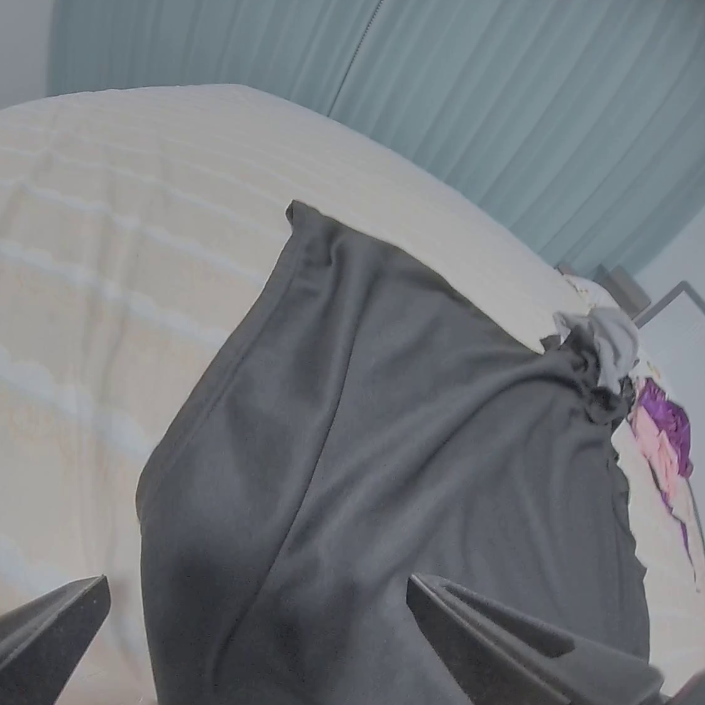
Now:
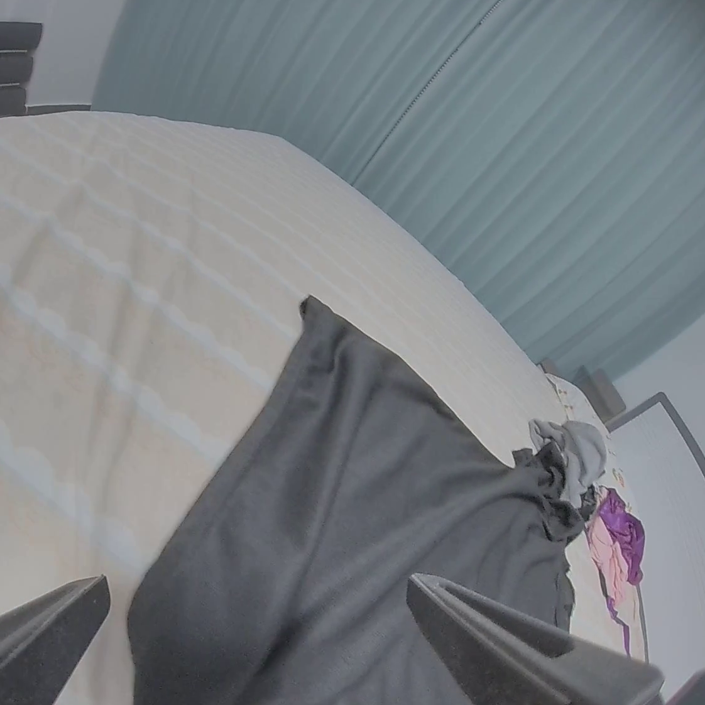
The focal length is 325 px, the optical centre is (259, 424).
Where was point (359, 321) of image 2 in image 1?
[353, 223]
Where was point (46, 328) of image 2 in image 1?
[34, 262]
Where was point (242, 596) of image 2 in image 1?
[260, 467]
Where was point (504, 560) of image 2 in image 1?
[549, 441]
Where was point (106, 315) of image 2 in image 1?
[89, 243]
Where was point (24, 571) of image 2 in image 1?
[29, 469]
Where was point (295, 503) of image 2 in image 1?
[305, 373]
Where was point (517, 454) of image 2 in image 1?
[545, 341]
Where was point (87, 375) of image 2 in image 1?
[77, 291]
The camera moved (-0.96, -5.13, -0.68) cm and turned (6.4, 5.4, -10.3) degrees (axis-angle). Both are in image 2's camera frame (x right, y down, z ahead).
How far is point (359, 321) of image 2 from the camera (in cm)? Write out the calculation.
Same point in image 1: (353, 223)
Lens distortion: too large to triangulate
Depth by eye ≈ 37.9 cm
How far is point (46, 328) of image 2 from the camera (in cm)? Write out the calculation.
Same point in image 1: (34, 262)
Lens distortion: too large to triangulate
Depth by eye ≈ 17.6 cm
